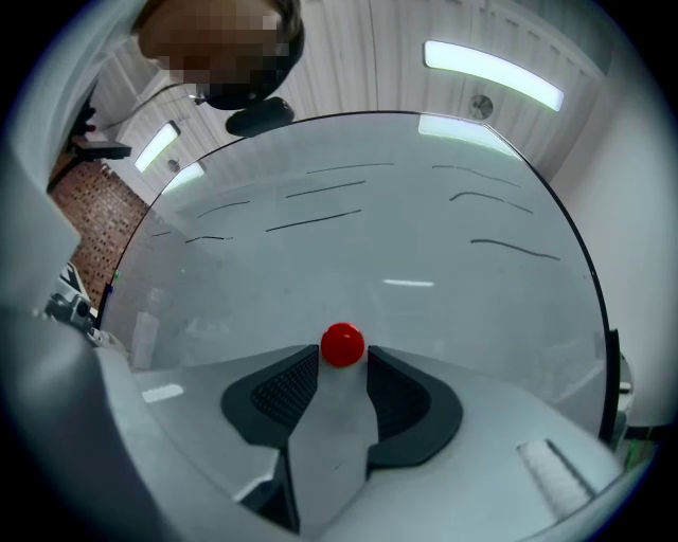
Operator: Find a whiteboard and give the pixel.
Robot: (425, 244)
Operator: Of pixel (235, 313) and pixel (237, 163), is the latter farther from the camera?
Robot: yes
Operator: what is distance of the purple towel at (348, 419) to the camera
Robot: I'd need a view that shows the purple towel, and this one doesn't.
